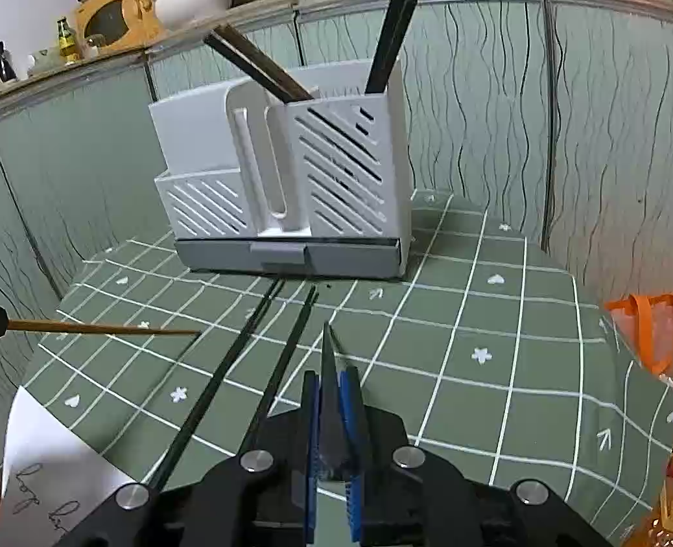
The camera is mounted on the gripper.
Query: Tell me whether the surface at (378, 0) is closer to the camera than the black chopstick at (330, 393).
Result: Nope.
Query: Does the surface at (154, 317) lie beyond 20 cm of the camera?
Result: Yep.
